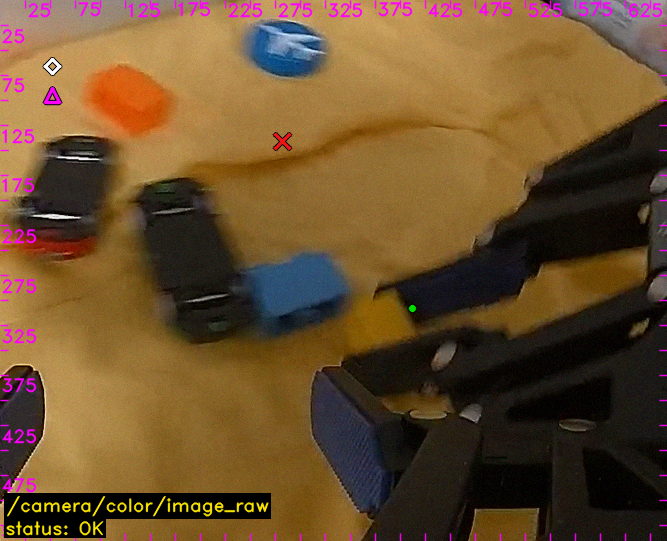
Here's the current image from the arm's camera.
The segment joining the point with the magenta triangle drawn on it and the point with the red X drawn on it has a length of 4.0 inches.
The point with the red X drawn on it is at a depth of 10.9 inches.
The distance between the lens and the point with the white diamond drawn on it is 11.0 inches.
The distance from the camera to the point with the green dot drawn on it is 8.1 inches.
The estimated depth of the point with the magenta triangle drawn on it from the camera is 10.6 inches.
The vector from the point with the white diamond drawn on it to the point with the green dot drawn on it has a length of 7.7 inches.
